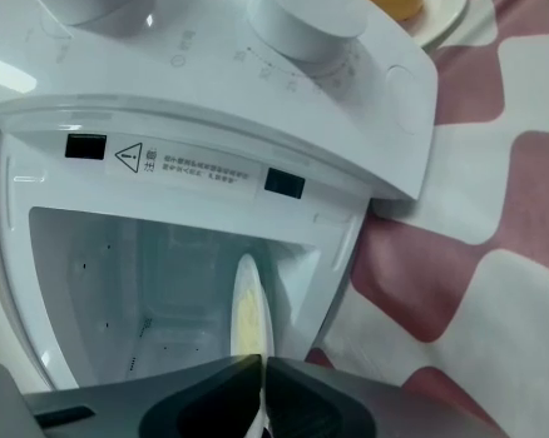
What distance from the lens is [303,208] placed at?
0.384 feet

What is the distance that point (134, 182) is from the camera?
7.8cm

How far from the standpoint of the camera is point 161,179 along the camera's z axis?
0.083 metres

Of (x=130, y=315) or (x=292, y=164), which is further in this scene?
(x=130, y=315)

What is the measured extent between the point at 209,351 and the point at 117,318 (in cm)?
18.9

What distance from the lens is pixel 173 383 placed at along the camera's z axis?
5.0 cm

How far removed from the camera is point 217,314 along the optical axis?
1.194 ft

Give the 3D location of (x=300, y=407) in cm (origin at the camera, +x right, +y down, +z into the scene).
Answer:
(1.3, 8.1, 5.7)

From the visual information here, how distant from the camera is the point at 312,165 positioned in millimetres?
96

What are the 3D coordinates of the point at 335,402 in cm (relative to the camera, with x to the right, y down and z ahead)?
(2.3, 6.4, 4.6)

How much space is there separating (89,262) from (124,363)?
0.612 feet

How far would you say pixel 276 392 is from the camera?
73 mm

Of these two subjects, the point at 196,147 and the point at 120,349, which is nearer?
the point at 196,147

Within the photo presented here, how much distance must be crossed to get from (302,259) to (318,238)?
1.00 inches

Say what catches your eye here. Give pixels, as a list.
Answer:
- plate (245, 299)

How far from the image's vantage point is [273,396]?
74mm

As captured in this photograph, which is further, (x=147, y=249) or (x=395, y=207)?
(x=147, y=249)
